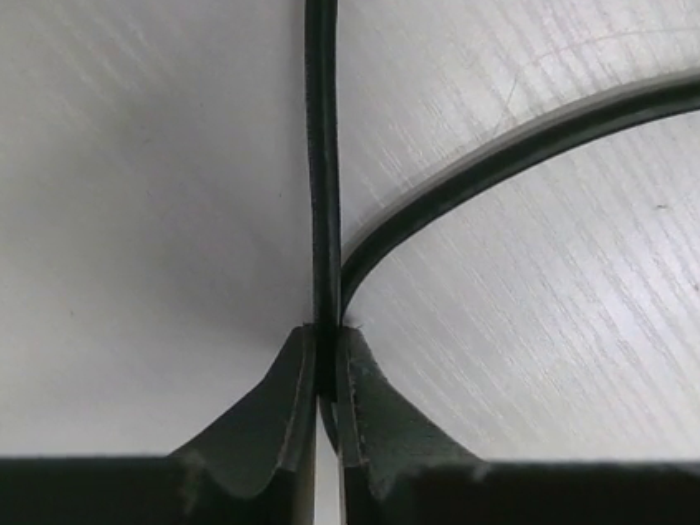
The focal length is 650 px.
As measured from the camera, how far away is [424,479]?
34 millimetres

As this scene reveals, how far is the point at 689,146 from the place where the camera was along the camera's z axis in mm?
127

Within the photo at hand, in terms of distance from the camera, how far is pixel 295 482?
0.235 ft

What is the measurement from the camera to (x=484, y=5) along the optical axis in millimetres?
114

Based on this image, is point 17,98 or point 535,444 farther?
point 535,444

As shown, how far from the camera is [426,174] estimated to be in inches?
5.10

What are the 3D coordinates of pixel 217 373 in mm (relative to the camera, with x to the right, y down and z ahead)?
(-32, 26, 154)

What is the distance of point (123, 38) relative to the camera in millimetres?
116

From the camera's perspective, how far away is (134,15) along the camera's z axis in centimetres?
11.4

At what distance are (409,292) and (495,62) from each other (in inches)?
2.02

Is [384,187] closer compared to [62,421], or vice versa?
[384,187]

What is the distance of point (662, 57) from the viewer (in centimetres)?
11.8

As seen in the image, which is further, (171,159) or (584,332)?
(584,332)

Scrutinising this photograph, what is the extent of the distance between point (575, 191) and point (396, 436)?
7.1 cm

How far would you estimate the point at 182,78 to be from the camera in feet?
0.393

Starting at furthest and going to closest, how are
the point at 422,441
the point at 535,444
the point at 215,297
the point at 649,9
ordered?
the point at 535,444 > the point at 215,297 > the point at 649,9 > the point at 422,441

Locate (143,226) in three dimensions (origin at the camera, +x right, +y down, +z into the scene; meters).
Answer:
(-0.043, -0.008, 0.135)

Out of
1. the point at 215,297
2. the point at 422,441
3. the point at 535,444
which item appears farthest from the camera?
the point at 535,444

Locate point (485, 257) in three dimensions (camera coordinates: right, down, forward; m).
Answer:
(0.029, -0.001, 0.139)

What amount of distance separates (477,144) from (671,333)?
0.066 metres

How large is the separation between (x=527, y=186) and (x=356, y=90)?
0.129 feet

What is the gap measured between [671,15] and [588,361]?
0.077 metres

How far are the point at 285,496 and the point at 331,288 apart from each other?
0.252 ft
